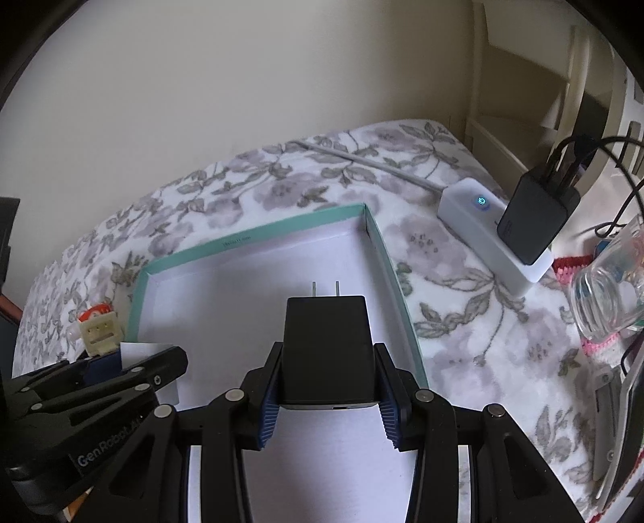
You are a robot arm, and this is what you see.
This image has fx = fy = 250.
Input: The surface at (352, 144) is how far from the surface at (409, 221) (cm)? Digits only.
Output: 16.0
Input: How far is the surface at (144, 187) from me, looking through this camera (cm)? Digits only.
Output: 33.9
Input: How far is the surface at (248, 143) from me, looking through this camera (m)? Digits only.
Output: 0.333
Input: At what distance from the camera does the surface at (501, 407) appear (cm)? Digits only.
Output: 6.2
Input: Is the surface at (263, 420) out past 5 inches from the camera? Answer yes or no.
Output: no
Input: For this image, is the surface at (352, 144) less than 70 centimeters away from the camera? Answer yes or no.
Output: yes
